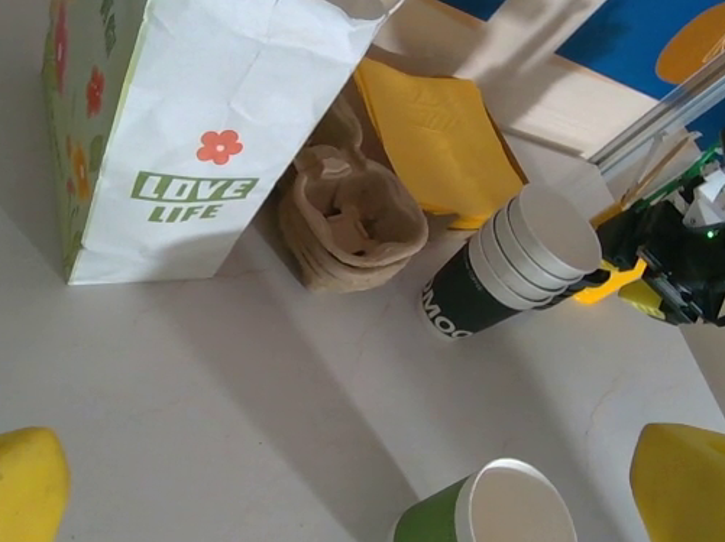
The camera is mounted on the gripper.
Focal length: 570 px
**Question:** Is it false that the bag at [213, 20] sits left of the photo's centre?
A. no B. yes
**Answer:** A

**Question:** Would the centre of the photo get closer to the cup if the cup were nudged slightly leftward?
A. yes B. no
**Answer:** A

